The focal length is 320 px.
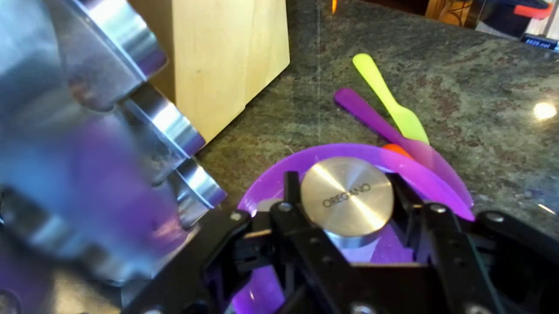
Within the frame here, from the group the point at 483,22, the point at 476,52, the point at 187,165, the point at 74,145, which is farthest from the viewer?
the point at 483,22

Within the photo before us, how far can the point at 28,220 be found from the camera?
0.137 m

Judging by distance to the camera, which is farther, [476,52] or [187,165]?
[476,52]

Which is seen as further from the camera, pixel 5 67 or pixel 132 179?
pixel 132 179

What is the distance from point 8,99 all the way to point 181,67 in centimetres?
15.1

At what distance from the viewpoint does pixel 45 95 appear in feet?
0.383

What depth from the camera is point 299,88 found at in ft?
1.207

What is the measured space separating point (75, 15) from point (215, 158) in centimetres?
21.5

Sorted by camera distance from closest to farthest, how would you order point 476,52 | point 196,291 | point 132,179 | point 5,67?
point 196,291 → point 5,67 → point 132,179 → point 476,52

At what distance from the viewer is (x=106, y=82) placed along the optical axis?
0.404ft

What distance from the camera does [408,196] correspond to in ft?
0.454

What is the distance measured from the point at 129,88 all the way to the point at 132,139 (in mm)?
30

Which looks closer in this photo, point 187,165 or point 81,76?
point 81,76

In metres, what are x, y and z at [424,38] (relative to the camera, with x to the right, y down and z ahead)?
(0.179, -0.151, 0.403)

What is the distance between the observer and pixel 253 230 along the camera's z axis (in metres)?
0.118

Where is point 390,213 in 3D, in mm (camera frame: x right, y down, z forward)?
(47, 24, 138)

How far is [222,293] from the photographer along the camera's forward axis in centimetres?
10.1

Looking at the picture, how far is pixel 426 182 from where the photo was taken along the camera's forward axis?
262 millimetres

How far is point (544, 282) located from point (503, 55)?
363mm

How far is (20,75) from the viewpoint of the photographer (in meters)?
0.111

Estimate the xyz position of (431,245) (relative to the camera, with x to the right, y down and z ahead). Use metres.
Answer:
(0.045, 0.026, 0.096)

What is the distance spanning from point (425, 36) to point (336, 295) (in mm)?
416

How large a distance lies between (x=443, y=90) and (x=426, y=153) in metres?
0.097
